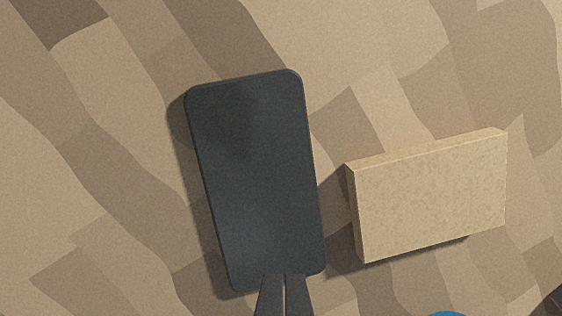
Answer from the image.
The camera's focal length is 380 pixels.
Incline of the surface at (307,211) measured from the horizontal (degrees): 0
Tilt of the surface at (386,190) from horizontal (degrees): 0
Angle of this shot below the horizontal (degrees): 68
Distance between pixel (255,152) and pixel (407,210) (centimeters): 11.6
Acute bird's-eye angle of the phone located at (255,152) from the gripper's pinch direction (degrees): 81
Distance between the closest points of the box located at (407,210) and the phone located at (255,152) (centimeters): 2.3
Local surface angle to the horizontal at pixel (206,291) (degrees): 0
